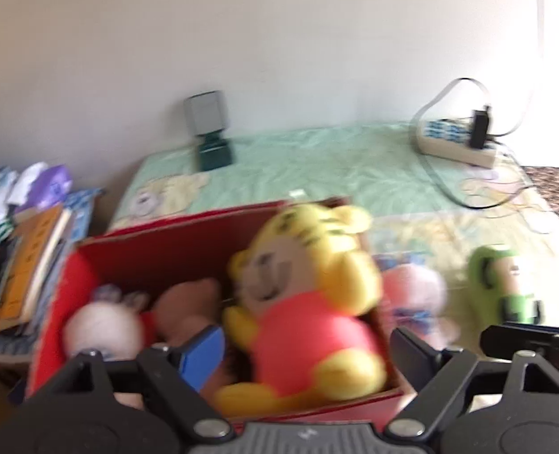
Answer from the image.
Point to a green plush, then give the depth in cm. -> column 501, row 284, 28.5 cm
Locate a brown plush and estimate the distance from the camera (cm). -> column 189, row 307, 29.2 cm
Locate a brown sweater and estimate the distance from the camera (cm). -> Brown sweater not visible
Could you figure out which of point column 494, row 240 and point column 108, row 307 is farther away? -> point column 494, row 240
Point to a power strip. -> column 456, row 142
please estimate depth for point column 318, row 386
(in cm) Digits only. -> 18.5
